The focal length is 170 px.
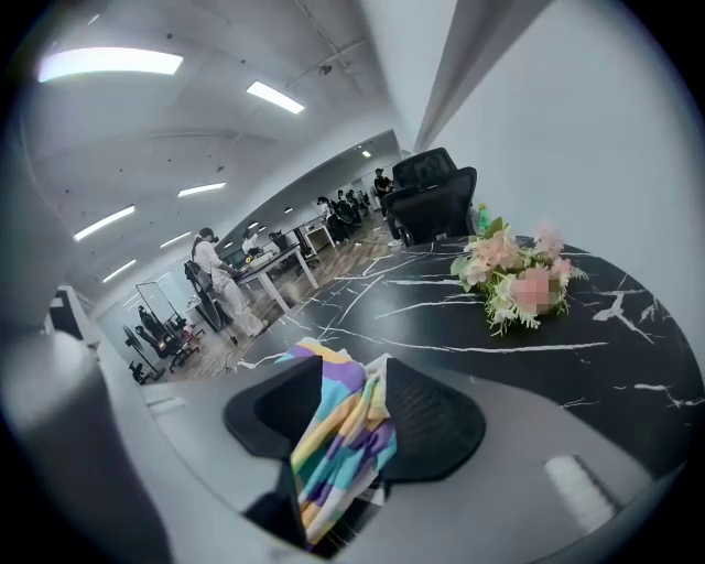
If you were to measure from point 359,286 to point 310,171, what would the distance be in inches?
163.15

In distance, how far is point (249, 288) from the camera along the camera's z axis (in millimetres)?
4155

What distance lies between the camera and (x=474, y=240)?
20.2 centimetres

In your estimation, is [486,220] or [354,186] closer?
[486,220]

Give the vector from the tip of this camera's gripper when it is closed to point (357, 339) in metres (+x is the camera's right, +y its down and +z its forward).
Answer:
(0.009, 0.052, 0.159)

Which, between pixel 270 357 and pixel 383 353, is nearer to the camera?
pixel 383 353

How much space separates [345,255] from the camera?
3.558 metres

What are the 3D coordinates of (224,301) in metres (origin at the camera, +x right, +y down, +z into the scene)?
(-1.637, 0.308, 1.734)

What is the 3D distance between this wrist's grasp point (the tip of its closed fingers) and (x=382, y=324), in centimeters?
17.5

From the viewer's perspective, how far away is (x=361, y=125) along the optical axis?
2780 mm

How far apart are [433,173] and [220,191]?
17.886ft

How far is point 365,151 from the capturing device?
3866mm

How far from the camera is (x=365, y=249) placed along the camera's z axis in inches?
130.97

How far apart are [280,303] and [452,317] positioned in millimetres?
1941

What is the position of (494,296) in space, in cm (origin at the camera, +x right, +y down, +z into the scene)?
(17.4, 2.6, 17.5)

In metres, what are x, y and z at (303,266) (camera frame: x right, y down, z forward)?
(-0.774, -0.154, 2.369)

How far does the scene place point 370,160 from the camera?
13.172 feet

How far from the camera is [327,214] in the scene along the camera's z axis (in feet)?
14.972

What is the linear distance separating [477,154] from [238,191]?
5227 millimetres

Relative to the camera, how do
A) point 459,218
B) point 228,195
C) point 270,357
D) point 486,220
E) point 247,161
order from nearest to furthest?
point 270,357
point 486,220
point 459,218
point 247,161
point 228,195

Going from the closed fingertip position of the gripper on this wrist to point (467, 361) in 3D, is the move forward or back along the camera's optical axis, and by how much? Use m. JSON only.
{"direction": "forward", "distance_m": 0.049}

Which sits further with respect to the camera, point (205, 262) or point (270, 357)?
point (205, 262)

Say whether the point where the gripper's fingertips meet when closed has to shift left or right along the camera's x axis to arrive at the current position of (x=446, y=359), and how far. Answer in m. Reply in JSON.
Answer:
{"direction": "right", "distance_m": 0.114}

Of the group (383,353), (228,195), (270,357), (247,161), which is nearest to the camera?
(383,353)

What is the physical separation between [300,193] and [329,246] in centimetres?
184.1

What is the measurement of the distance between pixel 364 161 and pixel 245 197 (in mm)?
3438

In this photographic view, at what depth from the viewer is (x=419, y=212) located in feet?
2.882
